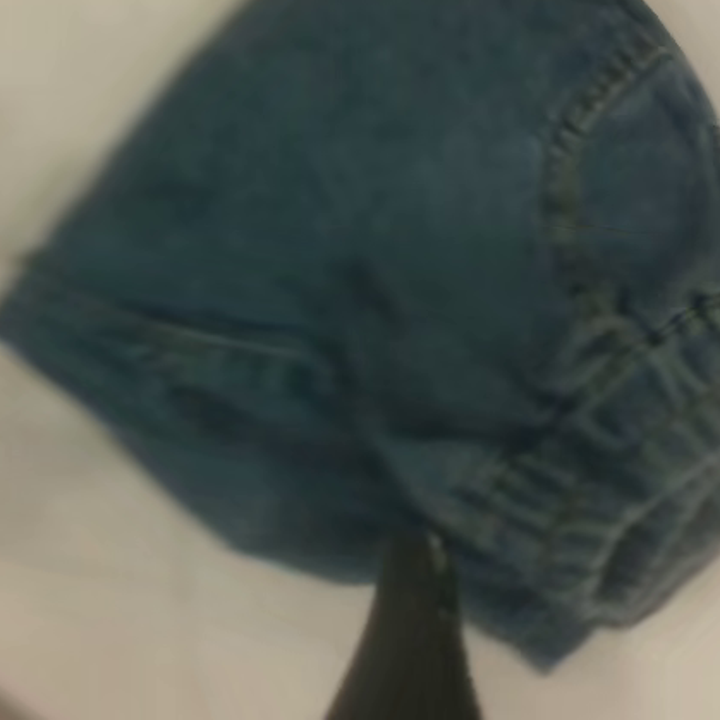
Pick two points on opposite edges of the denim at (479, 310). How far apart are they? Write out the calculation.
Physical span ≈ 24.5 cm
Edges: (260, 555), (693, 73)
Span in the image = sqrt((693 - 260)^2 + (555 - 73)^2) = 648 px
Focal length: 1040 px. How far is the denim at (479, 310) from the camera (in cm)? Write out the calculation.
Distance = focal length * physical span / span in the image = 1040 * 24.5 / 648 = 39.3 cm
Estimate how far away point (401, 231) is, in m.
0.389
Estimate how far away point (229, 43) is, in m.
0.396
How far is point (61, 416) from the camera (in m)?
0.411
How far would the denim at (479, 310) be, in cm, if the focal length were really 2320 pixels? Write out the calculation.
Distance = focal length * physical span / span in the image = 2320 * 24.5 / 648 = 87.7 cm
